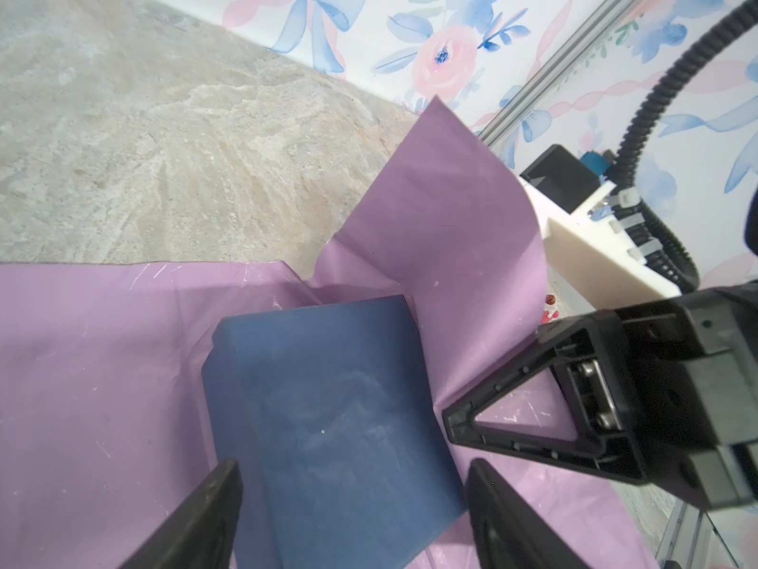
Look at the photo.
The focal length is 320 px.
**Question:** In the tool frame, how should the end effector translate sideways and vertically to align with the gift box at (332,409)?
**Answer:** 0.013 meters to the left; 0.037 meters down.

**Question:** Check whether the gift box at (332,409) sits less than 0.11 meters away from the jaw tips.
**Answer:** Yes.

